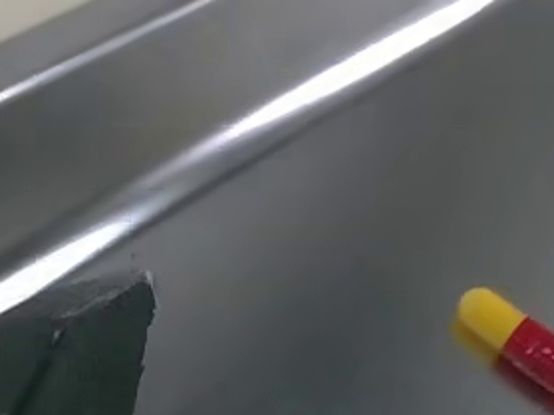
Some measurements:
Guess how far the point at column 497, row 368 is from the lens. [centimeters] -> The camera is 12.0 centimeters from the point at column 497, row 368.
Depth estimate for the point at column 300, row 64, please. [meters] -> 0.153 meters or so.
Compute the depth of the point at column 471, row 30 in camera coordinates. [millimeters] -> The point at column 471, row 30 sits about 169 millimeters away.
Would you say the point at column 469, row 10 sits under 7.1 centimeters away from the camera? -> No
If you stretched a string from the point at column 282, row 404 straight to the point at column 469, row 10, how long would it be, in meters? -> I'd say 0.100 meters.
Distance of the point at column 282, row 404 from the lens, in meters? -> About 0.117 meters.
